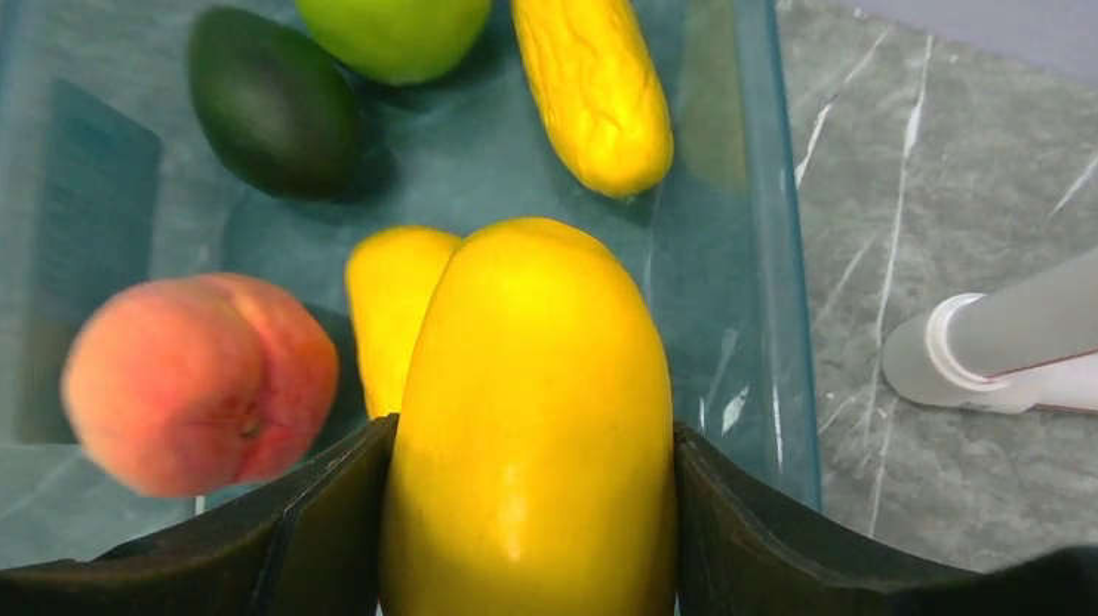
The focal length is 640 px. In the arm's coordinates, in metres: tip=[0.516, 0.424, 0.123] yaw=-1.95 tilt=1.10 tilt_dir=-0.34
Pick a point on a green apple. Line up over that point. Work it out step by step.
Green apple: pixel (390, 30)
Spot straight below the gripper: (530, 433)
Offset right in the picture ≈ -0.061 m
Offset up in the picture ≈ 0.158 m
Picture right, in the arm's axes = (cos(yaw), sin(yaw)) = (cos(-1.95), sin(-1.95)) = (-0.370, -0.929)
Picture up, in the arm's axes = (-sin(yaw), cos(yaw)) = (0.929, -0.370)
Move = offset right × picture right + offset up × picture up = -0.061 × (-0.370, -0.929) + 0.158 × (0.929, -0.370) = (0.169, -0.002) m
Goal = tip + move = (0.516, 0.424) + (0.169, -0.002) = (0.685, 0.422) m
Length of the move = √(0.169² + (-0.002)²) = 0.169 m
Already lined up (within 0.02 m)? 0.169 ≥ 0.02, so no
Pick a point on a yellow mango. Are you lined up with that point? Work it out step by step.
Yellow mango: pixel (538, 341)
Spot straight below the gripper: (530, 433)
Offset right in the picture ≈ 0.006 m
Offset up in the picture ≈ 0.013 m
Picture right, in the arm's axes = (cos(yaw), sin(yaw)) = (cos(-1.95), sin(-1.95)) = (-0.370, -0.929)
Picture up, in the arm's axes = (-sin(yaw), cos(yaw)) = (0.929, -0.370)
Move = offset right × picture right + offset up × picture up = 0.006 × (-0.370, -0.929) + 0.013 × (0.929, -0.370) = (0.010, -0.010) m
Goal = tip + move = (0.516, 0.424) + (0.010, -0.010) = (0.526, 0.414) m
Length of the move = √(0.010² + (-0.010)²) = 0.014 m
Lined up (within 0.02 m)? 0.014 < 0.02, so yes
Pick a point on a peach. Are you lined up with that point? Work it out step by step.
Peach: pixel (197, 378)
Spot straight below the gripper: (530, 433)
Offset right in the picture ≈ -0.104 m
Offset up in the picture ≈ 0.021 m
Picture right, in the arm's axes = (cos(yaw), sin(yaw)) = (cos(-1.95), sin(-1.95)) = (-0.370, -0.929)
Picture up, in the arm's axes = (-sin(yaw), cos(yaw)) = (0.929, -0.370)
Move = offset right × picture right + offset up × picture up = -0.104 × (-0.370, -0.929) + 0.021 × (0.929, -0.370) = (0.058, 0.089) m
Goal = tip + move = (0.516, 0.424) + (0.058, 0.089) = (0.574, 0.513) m
Length of the move = √(0.058² + 0.089²) = 0.106 m
Lined up (within 0.02 m)? 0.106 ≥ 0.02, so no
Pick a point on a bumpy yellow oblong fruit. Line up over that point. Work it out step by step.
Bumpy yellow oblong fruit: pixel (594, 89)
Spot straight below the gripper: (530, 433)
Offset right in the picture ≈ 0.015 m
Offset up in the picture ≈ 0.132 m
Picture right, in the arm's axes = (cos(yaw), sin(yaw)) = (cos(-1.95), sin(-1.95)) = (-0.370, -0.929)
Picture up, in the arm's axes = (-sin(yaw), cos(yaw)) = (0.929, -0.370)
Move = offset right × picture right + offset up × picture up = 0.015 × (-0.370, -0.929) + 0.132 × (0.929, -0.370) = (0.117, -0.063) m
Goal = tip + move = (0.516, 0.424) + (0.117, -0.063) = (0.633, 0.361) m
Length of the move = √(0.117² + (-0.063)²) = 0.133 m
Already lined up (within 0.02 m)? 0.133 ≥ 0.02, so no
